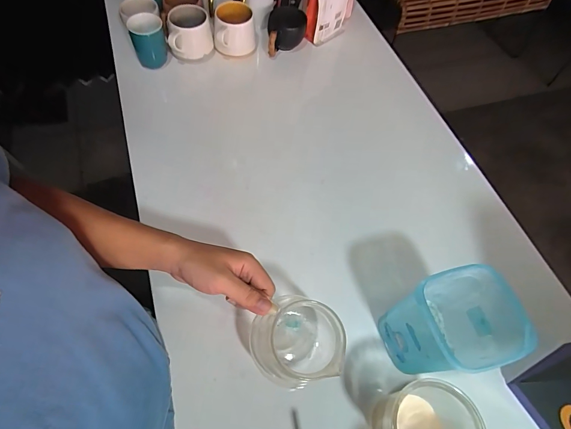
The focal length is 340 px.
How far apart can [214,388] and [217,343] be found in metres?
0.056

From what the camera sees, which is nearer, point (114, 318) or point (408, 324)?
point (114, 318)

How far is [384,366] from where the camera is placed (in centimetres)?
45.5

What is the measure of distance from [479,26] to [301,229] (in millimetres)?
2499

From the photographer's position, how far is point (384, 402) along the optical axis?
408 millimetres

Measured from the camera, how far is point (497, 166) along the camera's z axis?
2036mm

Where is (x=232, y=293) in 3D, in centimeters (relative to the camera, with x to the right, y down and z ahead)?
(-5.4, 8.1, 33.4)

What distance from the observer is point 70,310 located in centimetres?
22.9

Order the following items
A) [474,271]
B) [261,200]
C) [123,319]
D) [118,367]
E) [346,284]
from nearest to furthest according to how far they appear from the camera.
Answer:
[118,367] < [123,319] < [474,271] < [346,284] < [261,200]

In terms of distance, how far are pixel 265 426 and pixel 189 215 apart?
32.5cm

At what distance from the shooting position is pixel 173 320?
0.454m

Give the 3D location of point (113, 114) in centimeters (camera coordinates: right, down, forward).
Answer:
(-97.1, -55.7, 186.2)

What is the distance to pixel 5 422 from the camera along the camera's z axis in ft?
0.526

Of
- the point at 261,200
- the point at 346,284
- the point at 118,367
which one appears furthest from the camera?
the point at 261,200

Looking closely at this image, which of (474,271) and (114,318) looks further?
(474,271)

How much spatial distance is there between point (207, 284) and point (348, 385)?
0.241 metres

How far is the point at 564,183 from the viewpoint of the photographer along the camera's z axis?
77.32 inches

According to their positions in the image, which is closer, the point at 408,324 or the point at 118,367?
the point at 118,367

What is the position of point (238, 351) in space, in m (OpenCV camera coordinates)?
(-0.065, 0.187, 0.449)

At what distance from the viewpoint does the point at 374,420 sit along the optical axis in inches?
15.99

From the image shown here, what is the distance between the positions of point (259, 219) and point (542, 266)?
43.9 cm

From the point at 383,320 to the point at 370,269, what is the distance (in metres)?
0.096

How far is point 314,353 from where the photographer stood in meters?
0.448
